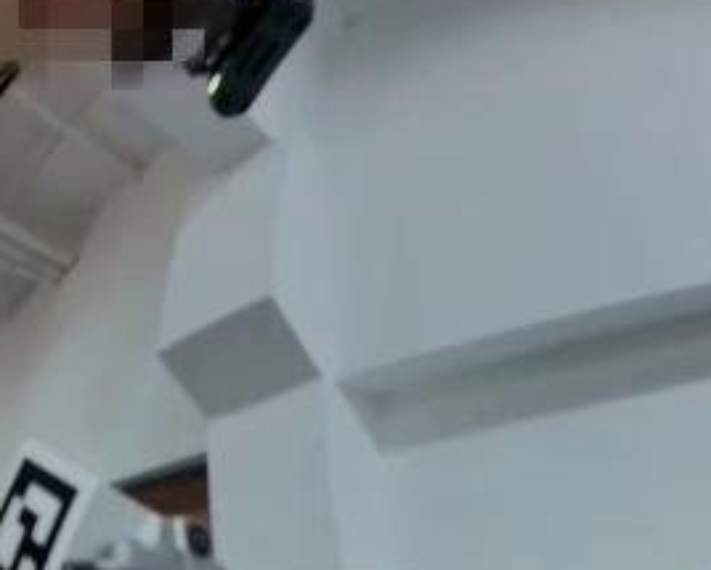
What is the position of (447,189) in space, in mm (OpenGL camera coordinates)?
(214, 244, -1039)

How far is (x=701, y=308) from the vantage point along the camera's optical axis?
0.655 m

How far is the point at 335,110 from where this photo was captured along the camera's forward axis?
60.84 inches

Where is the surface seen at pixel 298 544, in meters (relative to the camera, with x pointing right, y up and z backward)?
(-0.163, -0.523, -0.786)

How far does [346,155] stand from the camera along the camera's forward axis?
1.352 m

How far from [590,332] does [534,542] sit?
488 millimetres

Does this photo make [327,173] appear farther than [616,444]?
Yes

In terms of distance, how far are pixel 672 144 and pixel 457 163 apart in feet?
1.754

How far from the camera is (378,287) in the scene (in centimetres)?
100.3

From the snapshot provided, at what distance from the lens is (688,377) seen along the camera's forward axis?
0.627 meters

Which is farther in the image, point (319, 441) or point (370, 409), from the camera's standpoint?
point (370, 409)

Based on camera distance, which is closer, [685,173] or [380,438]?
[685,173]

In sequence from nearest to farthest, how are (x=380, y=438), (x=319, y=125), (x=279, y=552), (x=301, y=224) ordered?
(x=279, y=552) < (x=380, y=438) < (x=301, y=224) < (x=319, y=125)

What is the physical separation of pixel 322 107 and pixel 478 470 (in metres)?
1.381

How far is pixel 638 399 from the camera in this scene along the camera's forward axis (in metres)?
0.671

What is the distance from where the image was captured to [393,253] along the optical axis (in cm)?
102.7

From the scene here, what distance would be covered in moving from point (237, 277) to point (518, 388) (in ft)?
2.285

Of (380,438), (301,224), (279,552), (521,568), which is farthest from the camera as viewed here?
(301,224)

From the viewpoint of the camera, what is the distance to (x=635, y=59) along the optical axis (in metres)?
0.969

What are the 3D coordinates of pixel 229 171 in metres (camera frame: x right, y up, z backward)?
(-0.379, 0.338, -1.325)

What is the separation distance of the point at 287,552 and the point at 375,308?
22.65 inches

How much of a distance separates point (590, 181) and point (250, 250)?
78.6cm

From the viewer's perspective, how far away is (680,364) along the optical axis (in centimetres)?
65.0
